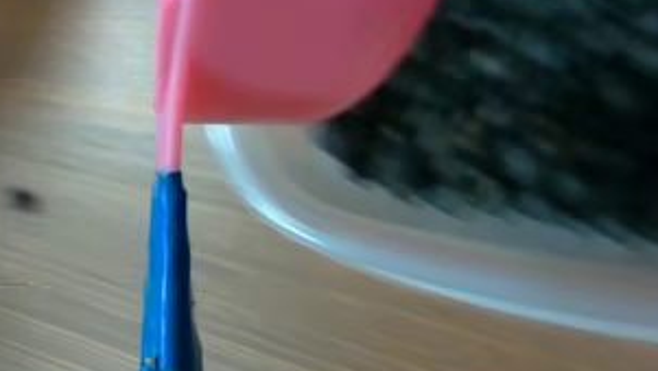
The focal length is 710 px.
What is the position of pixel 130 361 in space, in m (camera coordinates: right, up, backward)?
(-0.076, -0.067, -0.259)

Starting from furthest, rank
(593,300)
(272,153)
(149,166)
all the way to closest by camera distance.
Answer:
(149,166) → (272,153) → (593,300)

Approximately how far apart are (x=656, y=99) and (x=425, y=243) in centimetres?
6.4

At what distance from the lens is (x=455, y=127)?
0.612 ft

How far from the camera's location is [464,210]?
0.593 ft

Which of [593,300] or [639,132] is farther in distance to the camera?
[639,132]

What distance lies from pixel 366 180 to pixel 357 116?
0.017 meters

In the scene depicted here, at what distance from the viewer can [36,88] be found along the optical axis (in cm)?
27.2

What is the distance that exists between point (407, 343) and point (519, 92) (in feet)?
0.277

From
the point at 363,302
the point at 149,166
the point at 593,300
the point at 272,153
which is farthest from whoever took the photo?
the point at 149,166

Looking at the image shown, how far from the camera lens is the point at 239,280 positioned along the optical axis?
0.801ft

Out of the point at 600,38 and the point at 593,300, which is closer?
the point at 593,300

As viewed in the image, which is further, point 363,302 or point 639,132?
point 363,302

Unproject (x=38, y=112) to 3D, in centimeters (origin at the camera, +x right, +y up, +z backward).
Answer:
(-11.6, 3.0, -27.2)

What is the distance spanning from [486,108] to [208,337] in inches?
4.89

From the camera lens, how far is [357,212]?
6.78 inches

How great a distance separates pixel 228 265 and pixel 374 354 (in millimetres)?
58

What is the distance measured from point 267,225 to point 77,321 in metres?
0.092

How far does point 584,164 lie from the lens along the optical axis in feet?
0.585

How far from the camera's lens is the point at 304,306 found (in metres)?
0.237

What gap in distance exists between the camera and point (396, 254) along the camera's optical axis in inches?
6.14

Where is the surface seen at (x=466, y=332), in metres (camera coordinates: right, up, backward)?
(0.040, -0.044, -0.220)

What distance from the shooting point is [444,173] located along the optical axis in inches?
7.24
